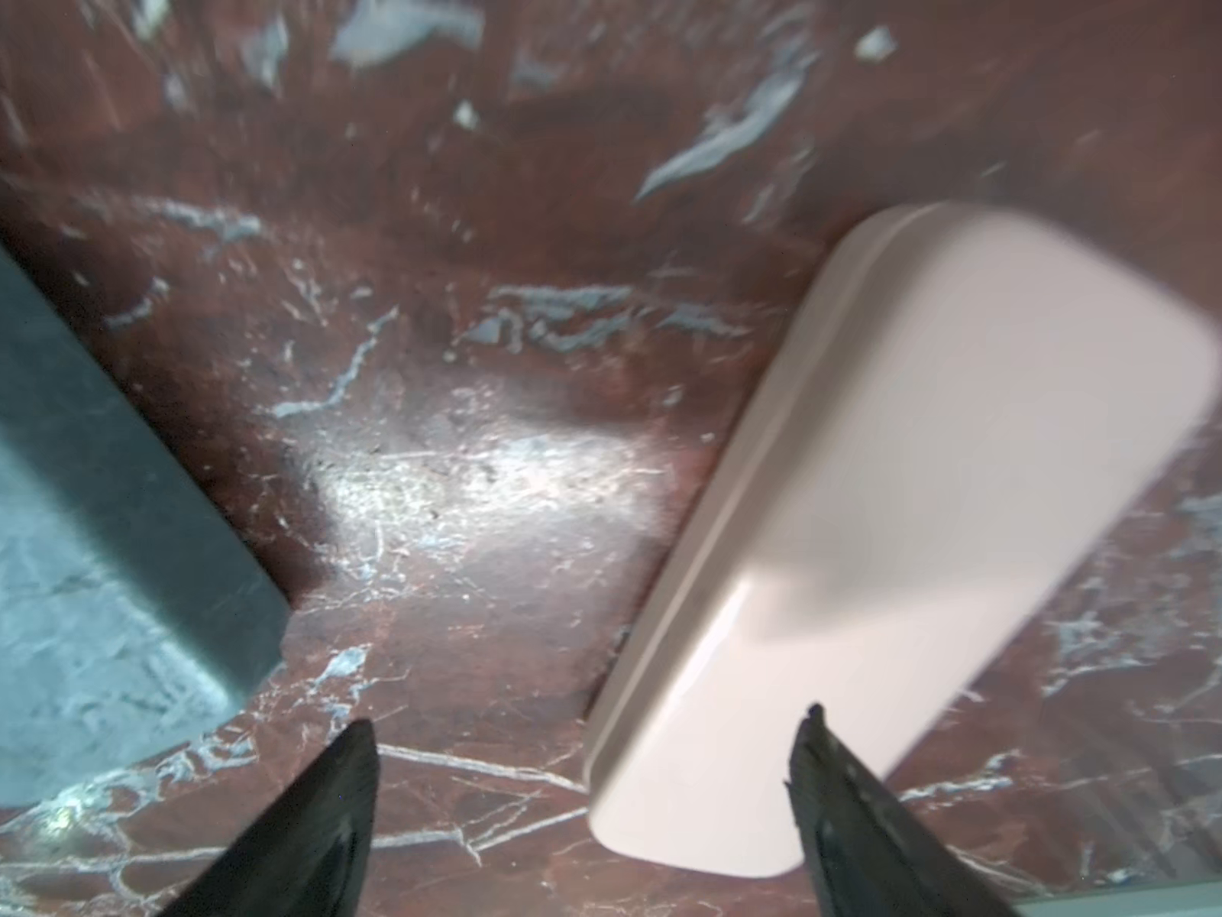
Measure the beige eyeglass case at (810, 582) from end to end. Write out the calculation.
Actual size ≈ 16.0 cm
Endpoints: (597, 838), (1091, 248)
Size in pixels = √((1091 - 597)² + (838 - 248)²) = 770 px
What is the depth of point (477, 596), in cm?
14.0
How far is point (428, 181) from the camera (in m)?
0.099
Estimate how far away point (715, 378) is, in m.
0.119
